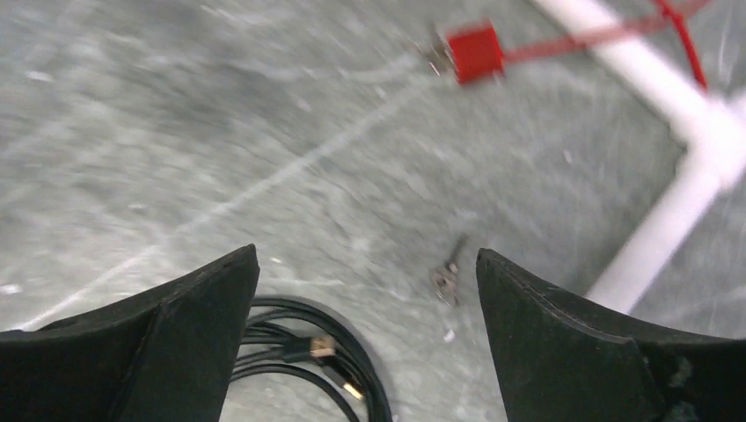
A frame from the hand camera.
Prompt: Would the gripper still be short of the small key located at 443,277 after advancing 30 millimeters in the direction it points? Yes or no?
Response: Yes.

Prompt: Which side would I find the small key located at 443,277 on relative to my fingers, left or right?
Response: Right.

Prompt: left/right distance from the fingertips to the white pipe located at 708,123
Response: Right 228 millimeters.

Prompt: How far past the fingertips, in the pointing direction, is the white pipe located at 708,123?
Response: 128 millimeters.

